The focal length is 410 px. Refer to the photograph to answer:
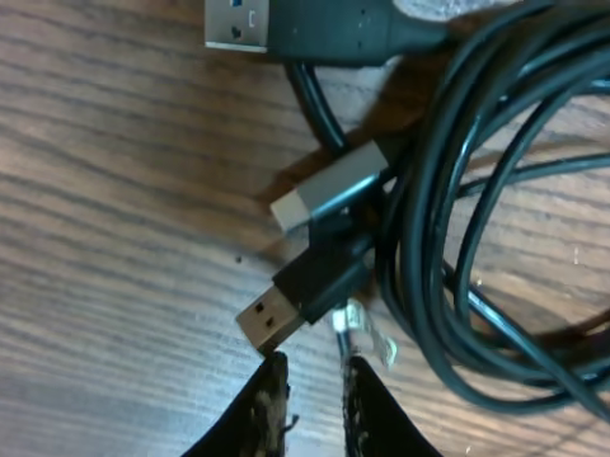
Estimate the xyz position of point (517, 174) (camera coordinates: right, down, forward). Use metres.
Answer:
(0.055, -0.014, 0.104)

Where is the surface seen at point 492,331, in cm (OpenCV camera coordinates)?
(5.6, 3.1, 12.2)

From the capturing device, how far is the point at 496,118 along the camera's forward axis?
90 millimetres

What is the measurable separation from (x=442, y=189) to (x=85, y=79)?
0.086 m

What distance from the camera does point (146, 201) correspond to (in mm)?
107

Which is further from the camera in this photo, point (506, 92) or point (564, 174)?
point (564, 174)

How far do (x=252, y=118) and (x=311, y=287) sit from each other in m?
0.043

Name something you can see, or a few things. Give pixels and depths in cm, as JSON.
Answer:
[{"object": "silvery plug", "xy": [327, 191], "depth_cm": 9.6}, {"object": "black USB plug", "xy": [272, 316], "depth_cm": 10.0}, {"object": "coil", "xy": [524, 191], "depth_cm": 11.0}]

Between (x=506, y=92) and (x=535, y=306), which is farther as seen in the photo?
(x=535, y=306)

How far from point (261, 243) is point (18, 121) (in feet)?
0.211

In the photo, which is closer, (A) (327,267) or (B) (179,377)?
(A) (327,267)

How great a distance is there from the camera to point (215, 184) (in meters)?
0.106

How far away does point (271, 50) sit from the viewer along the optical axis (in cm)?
8.7

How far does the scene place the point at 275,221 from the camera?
11.0 centimetres

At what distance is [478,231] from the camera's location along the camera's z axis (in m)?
0.102

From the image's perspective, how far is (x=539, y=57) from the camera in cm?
8.6

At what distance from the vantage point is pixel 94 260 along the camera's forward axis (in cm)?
11.2

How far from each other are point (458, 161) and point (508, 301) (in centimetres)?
5.6
